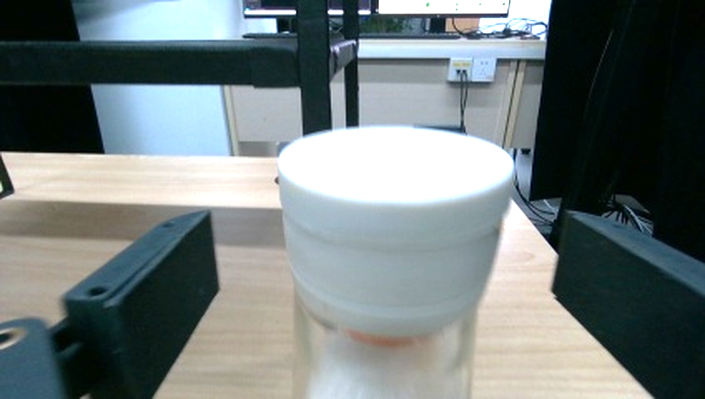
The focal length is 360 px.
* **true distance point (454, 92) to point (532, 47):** 0.29 meters
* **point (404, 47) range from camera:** 1.24 meters
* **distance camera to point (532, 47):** 1.21 meters
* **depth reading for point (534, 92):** 1.29 meters
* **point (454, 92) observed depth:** 1.31 meters
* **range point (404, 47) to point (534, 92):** 0.49 meters
